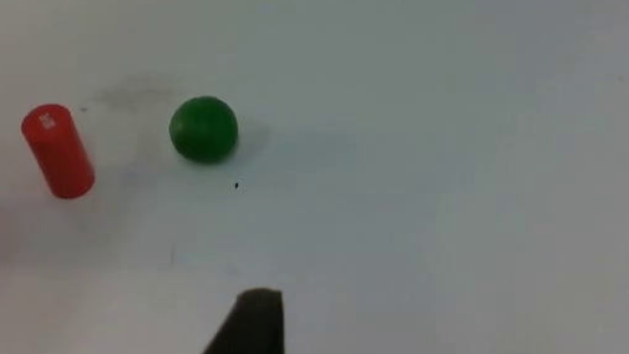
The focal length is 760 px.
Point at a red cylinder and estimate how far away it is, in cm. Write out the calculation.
Location: (49, 126)
Endpoints: (38, 161), (80, 141)
Size in pixels = sqrt((80 - 38)^2 + (161 - 141)^2) = 47 px
Real size ≈ 2.7 cm
Depth = focal length * real size / size in pixels = 760 * 2.7 / 47 = 43.7 cm
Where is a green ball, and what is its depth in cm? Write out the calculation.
Location: (204, 126)
Endpoints: (170, 129), (237, 129)
Size in pixels = 237 - 170 = 67 px
Real size ≈ 4.3 cm
Depth = focal length * real size / size in pixels = 760 * 4.3 / 67 = 48.8 cm
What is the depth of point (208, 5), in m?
0.61
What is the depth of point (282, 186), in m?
0.49
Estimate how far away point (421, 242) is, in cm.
46.4
